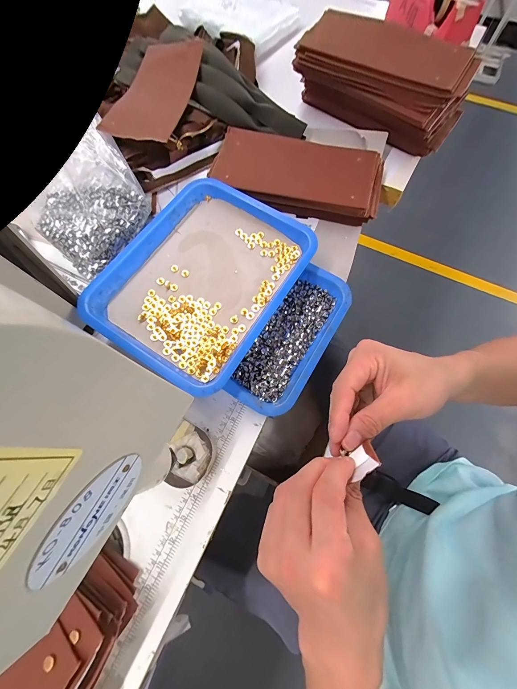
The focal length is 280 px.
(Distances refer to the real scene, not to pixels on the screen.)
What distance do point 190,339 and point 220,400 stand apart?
3.62 inches

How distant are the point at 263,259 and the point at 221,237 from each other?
0.07m

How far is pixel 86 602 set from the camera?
0.934ft

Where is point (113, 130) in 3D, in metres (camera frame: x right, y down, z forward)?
(-0.221, -0.326, 0.433)

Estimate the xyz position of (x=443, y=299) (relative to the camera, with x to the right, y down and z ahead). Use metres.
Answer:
(0.803, -0.197, 1.237)

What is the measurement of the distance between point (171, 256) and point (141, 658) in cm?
48.1

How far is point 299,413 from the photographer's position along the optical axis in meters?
0.84

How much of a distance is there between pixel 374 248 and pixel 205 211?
1.03 metres

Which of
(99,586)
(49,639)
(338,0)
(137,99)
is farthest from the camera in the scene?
(338,0)

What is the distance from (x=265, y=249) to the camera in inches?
16.58

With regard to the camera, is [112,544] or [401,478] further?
[401,478]

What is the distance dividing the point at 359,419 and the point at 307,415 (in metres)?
0.62

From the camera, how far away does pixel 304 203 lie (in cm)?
44.7

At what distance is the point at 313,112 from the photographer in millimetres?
549

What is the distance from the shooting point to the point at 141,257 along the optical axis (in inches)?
15.90

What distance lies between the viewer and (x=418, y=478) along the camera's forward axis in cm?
44.6

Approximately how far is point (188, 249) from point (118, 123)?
226mm

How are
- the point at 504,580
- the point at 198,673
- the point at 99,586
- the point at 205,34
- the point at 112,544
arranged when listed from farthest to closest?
the point at 198,673 > the point at 205,34 > the point at 112,544 > the point at 99,586 > the point at 504,580

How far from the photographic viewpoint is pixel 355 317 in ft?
4.65

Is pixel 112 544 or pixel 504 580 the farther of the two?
pixel 112 544

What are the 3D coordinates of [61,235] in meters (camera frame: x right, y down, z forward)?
(-0.284, -0.157, 0.411)

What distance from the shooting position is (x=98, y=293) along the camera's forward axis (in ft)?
1.23

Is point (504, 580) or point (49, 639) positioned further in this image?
point (49, 639)
